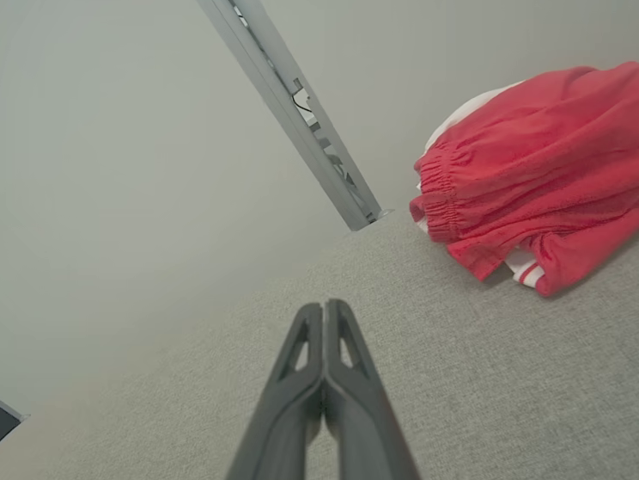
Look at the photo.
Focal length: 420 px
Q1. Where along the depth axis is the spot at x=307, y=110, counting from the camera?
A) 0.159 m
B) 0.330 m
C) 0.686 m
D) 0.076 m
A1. C) 0.686 m

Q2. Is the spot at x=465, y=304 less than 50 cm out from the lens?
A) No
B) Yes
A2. B) Yes

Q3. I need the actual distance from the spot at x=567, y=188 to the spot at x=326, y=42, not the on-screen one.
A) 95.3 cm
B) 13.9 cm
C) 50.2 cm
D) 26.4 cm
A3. C) 50.2 cm

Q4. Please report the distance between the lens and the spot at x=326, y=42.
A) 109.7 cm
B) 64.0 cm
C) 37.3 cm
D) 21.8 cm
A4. B) 64.0 cm

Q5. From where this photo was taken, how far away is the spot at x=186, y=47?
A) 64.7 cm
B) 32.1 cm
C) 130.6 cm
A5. A) 64.7 cm

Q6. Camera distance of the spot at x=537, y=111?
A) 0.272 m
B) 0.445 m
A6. A) 0.272 m

